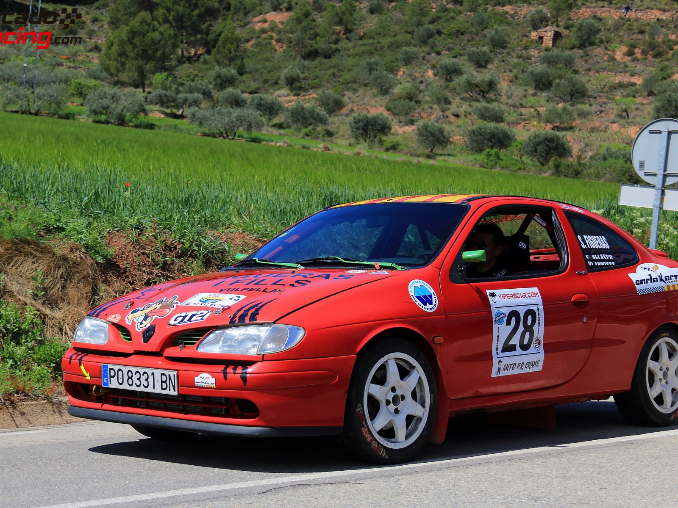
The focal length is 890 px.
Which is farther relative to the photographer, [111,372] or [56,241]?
[56,241]

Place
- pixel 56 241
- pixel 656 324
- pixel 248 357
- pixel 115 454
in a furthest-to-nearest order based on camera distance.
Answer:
1. pixel 56 241
2. pixel 656 324
3. pixel 115 454
4. pixel 248 357

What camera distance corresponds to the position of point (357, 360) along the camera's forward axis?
15.7 feet

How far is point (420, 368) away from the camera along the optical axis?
5.00 meters

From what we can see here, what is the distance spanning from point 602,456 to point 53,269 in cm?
529

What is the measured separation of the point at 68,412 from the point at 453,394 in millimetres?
2622

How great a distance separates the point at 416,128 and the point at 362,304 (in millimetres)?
65537

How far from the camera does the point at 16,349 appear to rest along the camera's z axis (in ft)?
24.1

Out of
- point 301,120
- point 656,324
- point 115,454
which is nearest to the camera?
point 115,454

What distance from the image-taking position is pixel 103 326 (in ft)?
16.8

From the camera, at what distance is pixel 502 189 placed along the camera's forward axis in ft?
76.2

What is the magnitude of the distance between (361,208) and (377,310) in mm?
1583

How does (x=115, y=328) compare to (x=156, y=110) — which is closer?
(x=115, y=328)

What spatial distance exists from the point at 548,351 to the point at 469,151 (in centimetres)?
6064

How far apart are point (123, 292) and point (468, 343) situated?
15.4 feet

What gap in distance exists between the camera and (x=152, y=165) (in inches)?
649

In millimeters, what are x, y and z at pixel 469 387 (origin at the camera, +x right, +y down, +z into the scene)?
(778, 801, 5306)

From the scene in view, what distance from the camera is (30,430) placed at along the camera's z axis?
6.42 m

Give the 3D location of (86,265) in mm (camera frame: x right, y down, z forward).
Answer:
(-2469, 110, 8654)

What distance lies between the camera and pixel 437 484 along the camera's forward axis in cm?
460

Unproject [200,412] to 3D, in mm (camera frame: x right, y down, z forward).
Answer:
(-732, 839, 4675)

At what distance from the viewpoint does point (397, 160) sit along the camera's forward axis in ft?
133

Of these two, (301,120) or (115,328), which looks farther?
(301,120)
